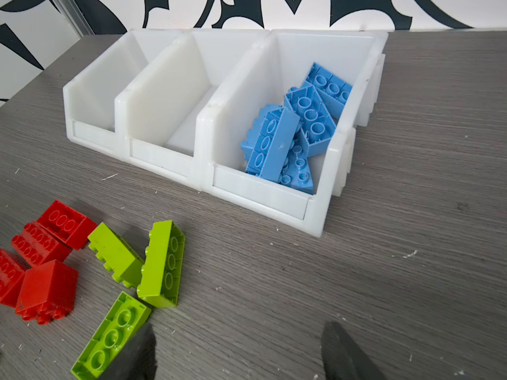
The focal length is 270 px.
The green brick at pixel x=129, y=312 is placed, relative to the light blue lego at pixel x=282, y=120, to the left in this shot.
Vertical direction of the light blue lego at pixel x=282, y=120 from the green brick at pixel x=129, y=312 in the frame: up
